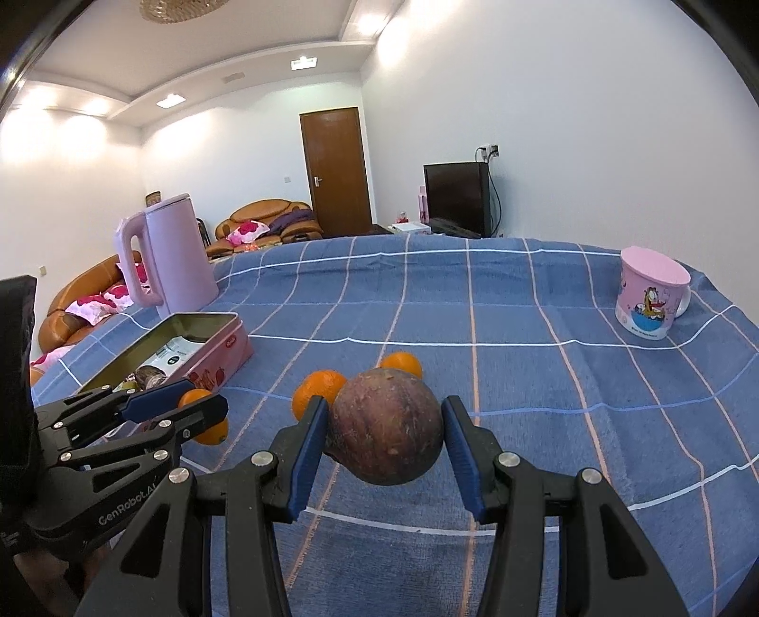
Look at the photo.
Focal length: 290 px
depth reading for the dark brown wrinkled fruit near (385,418) ... 0.10 m
the dark brown wrinkled fruit near (385,418) width, estimated ... 0.04 m
